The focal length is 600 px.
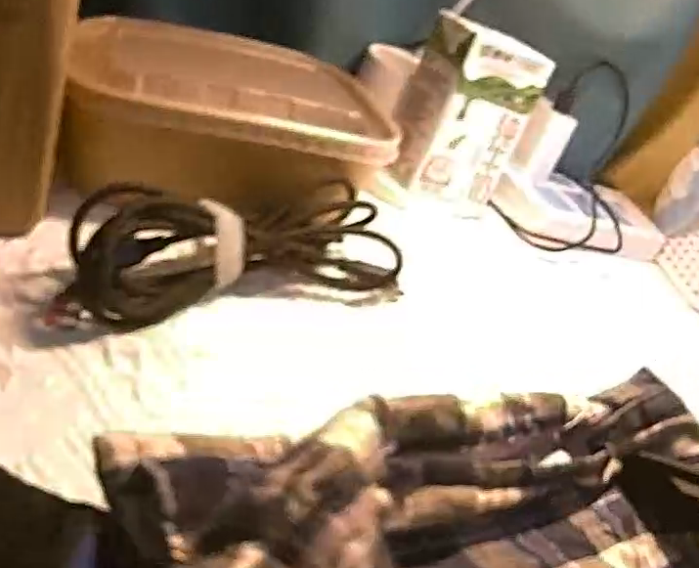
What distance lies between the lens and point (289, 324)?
0.246m

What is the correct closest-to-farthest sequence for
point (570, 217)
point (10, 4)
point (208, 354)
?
point (10, 4), point (208, 354), point (570, 217)

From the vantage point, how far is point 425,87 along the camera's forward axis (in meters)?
0.343

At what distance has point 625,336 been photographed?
13.86 inches

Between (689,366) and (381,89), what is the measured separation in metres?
0.272

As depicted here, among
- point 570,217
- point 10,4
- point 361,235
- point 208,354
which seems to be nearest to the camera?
point 10,4

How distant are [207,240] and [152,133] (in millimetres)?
51

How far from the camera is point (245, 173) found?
0.251 meters

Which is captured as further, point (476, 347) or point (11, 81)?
point (476, 347)

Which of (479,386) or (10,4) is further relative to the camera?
(479,386)

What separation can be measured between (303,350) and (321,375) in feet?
0.044

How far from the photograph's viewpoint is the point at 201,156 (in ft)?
0.785

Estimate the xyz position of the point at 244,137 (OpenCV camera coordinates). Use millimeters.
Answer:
(-40, -61, 239)

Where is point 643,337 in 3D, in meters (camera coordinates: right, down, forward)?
(0.197, 0.026, 0.363)

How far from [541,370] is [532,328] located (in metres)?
0.031

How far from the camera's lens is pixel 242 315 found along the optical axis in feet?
0.777

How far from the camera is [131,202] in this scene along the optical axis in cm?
20.1

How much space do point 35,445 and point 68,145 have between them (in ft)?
0.456

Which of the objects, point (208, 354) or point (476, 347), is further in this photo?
point (476, 347)

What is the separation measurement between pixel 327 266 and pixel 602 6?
276 millimetres

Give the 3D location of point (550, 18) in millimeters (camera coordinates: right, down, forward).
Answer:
(143, -181, 363)

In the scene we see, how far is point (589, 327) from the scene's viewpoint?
34.0cm

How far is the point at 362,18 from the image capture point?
0.356 m
